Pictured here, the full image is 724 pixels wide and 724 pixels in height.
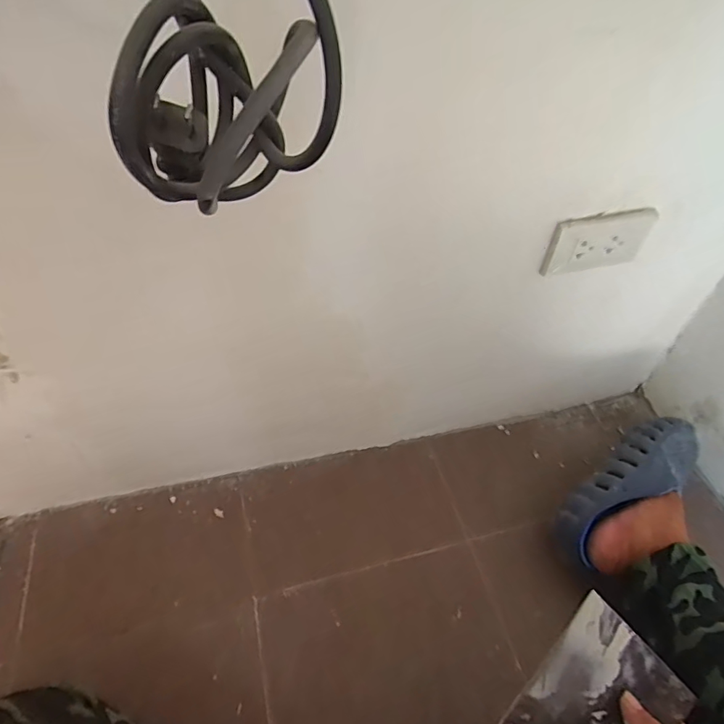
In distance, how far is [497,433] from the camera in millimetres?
870

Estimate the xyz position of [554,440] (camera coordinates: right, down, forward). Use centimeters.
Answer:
(34.6, 14.0, 86.8)

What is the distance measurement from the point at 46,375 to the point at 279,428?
34.7 centimetres

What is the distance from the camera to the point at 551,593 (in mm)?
668

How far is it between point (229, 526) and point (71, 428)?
261 millimetres

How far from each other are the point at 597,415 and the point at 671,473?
21.5 centimetres

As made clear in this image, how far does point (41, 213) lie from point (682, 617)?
80.4cm

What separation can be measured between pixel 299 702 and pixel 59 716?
259 millimetres

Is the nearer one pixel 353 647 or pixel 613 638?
pixel 613 638

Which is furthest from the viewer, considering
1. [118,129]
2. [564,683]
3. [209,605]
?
[209,605]

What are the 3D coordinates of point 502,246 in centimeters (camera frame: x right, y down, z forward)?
(17.9, -14.6, 61.5)

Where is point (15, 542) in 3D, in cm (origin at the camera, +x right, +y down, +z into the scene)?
(-50.4, 26.2, 70.3)

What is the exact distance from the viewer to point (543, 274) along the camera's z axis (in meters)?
0.604

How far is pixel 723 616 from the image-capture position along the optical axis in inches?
22.34

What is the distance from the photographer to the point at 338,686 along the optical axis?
0.600 m

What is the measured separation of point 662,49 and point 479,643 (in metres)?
0.728

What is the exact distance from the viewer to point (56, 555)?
2.291 feet

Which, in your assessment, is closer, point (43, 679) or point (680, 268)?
point (43, 679)

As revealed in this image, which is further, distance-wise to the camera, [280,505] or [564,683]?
[280,505]

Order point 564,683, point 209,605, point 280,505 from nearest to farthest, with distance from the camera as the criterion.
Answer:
point 564,683
point 209,605
point 280,505

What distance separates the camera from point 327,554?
27.54 inches

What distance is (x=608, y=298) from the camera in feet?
2.343

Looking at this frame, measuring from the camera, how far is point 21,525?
28.34 inches
